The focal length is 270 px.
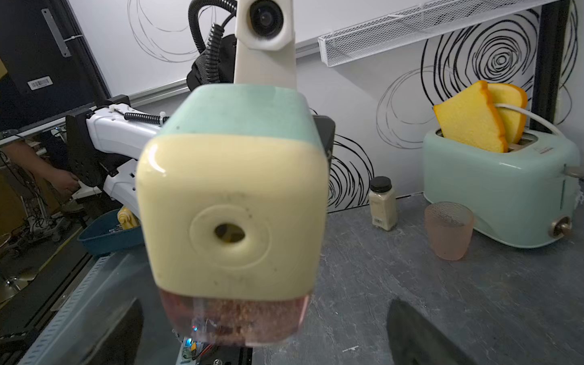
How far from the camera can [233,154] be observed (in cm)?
6.5

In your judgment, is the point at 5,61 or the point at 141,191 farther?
the point at 5,61

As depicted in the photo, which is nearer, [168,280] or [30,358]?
[168,280]

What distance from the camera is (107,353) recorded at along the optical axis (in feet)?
0.244

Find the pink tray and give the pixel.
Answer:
(287, 320)

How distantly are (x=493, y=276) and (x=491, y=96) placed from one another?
0.939 feet

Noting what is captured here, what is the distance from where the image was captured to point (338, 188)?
0.779 meters

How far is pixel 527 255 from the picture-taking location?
1.692 ft

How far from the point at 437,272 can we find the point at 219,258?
0.543 meters

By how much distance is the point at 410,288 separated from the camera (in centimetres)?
50.7

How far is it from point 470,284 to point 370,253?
0.166m

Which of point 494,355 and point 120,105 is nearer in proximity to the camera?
point 120,105

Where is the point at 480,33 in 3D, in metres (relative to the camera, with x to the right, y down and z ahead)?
(0.413, -0.312, 0.623)

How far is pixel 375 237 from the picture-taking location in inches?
24.41

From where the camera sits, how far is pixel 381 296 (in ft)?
1.659

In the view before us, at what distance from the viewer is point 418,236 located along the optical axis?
599 mm

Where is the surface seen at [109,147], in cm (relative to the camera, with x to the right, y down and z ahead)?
(-26.3, -4.7, 36.1)

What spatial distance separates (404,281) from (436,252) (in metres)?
0.086
